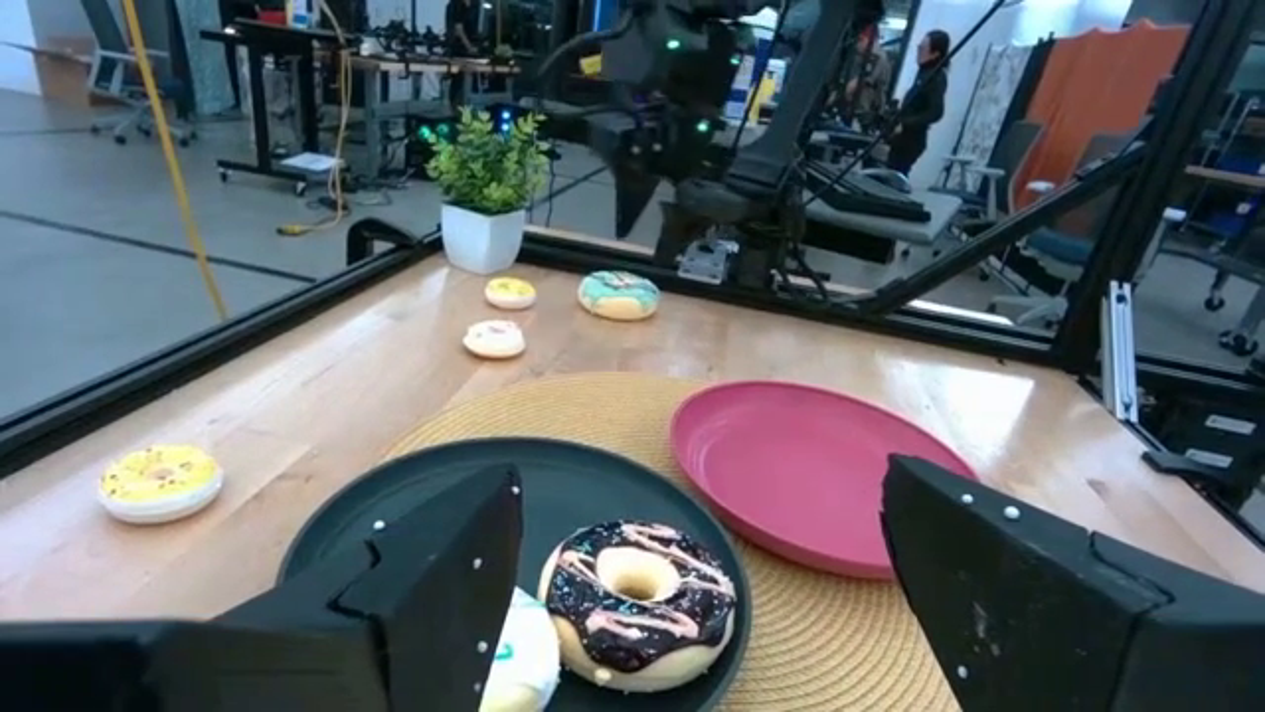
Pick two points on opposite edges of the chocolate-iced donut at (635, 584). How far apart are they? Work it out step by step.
Real size ~ 7.6 cm
Edges: (546, 606), (734, 606)
Size in the image = 734 - 546 = 188 px
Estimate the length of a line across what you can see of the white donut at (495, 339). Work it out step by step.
Real size ~ 4.9 cm
Edges: (463, 340), (524, 340)
Size in the image = 524 - 463 = 61 px
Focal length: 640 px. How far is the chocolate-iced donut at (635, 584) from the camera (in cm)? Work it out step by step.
Depth = focal length * real size / size in the image = 640 * 7.6 / 188 = 25.9 cm
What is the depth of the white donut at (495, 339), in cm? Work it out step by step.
Depth = focal length * real size / size in the image = 640 * 4.9 / 61 = 51.4 cm
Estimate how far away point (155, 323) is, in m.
2.32
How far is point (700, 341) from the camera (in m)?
0.62
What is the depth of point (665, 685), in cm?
24.1
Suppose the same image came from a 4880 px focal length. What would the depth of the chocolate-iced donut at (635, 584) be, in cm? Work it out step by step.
Depth = focal length * real size / size in the image = 4880 * 7.6 / 188 = 197.3 cm
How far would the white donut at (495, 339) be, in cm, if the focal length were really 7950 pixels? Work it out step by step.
Depth = focal length * real size / size in the image = 7950 * 4.9 / 61 = 638.6 cm
